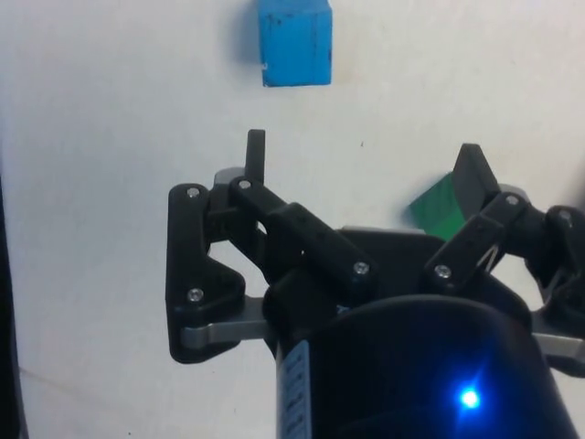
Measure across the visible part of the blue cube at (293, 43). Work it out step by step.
Real span ≈ 4.9 cm
Opposite edges: (259, 43), (332, 43)
Span in the image = 332 − 259 = 73 px
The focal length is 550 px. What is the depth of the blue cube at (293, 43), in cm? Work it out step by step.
Distance from the camera = focal length × real span ÷ span in the image = 550 × 4.9 ÷ 73 = 36.9 cm
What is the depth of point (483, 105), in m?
0.468
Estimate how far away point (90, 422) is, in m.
0.656
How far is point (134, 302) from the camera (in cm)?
55.9
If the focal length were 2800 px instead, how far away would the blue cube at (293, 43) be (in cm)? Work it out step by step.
Distance from the camera = focal length × real span ÷ span in the image = 2800 × 4.9 ÷ 73 = 187.9 cm
